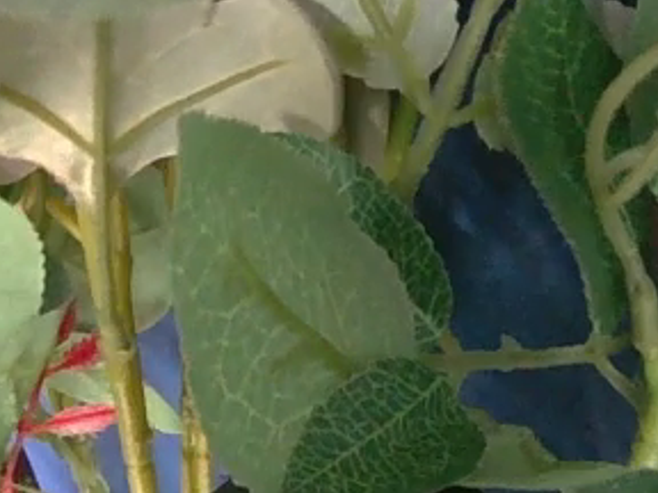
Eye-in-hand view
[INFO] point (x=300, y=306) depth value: 96 mm
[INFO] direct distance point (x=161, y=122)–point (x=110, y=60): 9 mm
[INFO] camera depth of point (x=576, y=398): 142 mm
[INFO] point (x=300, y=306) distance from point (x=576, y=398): 63 mm
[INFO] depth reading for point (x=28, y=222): 131 mm
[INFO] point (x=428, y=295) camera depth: 109 mm
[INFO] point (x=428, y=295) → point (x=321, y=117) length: 23 mm
